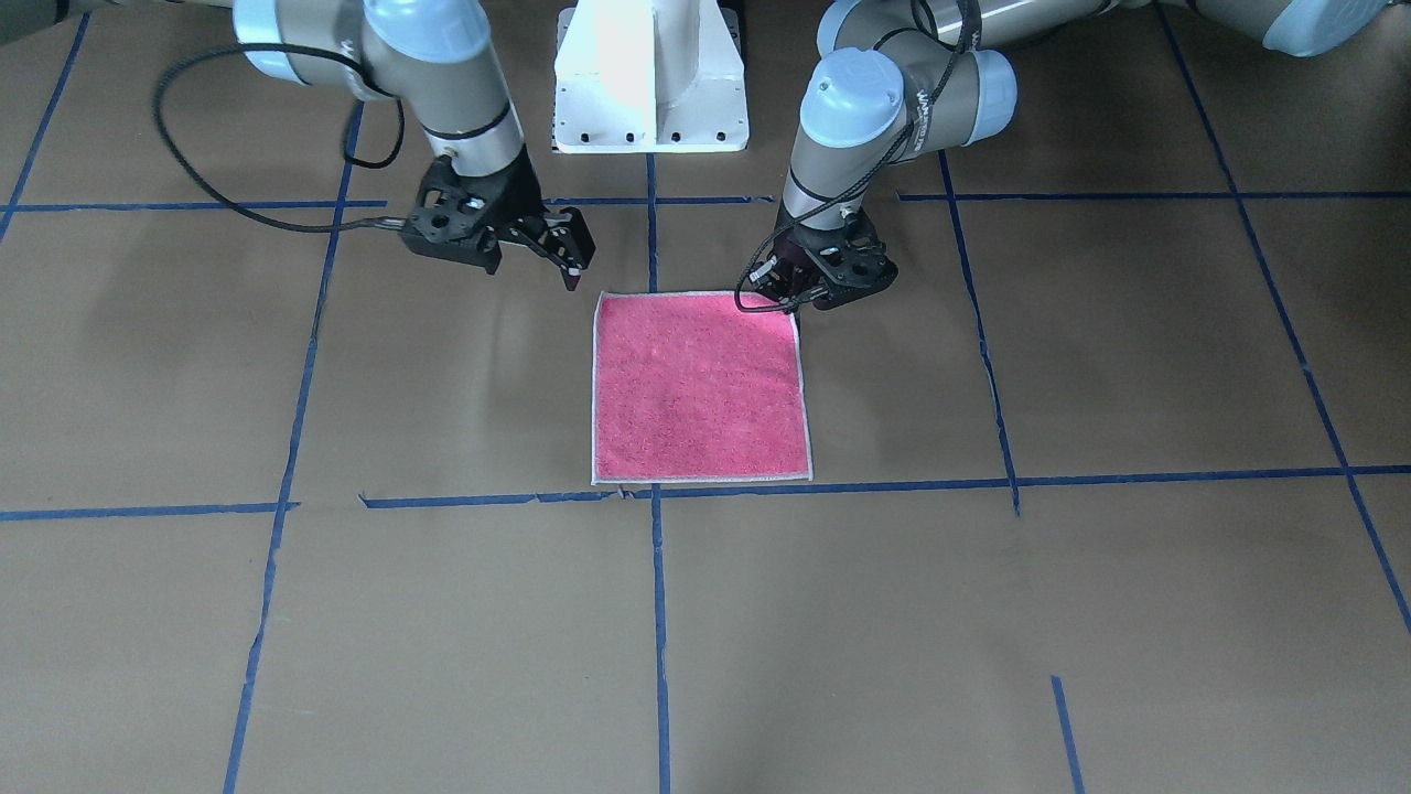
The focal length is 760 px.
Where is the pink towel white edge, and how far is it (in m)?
(690, 387), 0.885 m
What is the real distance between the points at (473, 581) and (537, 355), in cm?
26.5
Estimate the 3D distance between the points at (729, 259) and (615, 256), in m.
0.144
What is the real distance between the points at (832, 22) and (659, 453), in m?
0.480
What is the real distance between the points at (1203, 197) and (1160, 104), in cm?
17.4
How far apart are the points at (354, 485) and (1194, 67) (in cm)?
129.4
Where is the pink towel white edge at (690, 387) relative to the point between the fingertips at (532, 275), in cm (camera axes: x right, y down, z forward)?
16.4, 11.7, 8.2
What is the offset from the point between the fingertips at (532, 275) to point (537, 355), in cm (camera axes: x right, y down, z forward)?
-1.5, 7.9, 8.8
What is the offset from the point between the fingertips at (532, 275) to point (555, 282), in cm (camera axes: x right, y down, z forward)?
-0.4, -1.4, 13.7
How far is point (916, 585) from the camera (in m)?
0.808
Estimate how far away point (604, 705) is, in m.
0.750
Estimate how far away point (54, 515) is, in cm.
80.0
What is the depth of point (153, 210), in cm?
96.2
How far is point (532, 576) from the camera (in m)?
0.792
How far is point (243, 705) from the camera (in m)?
0.730
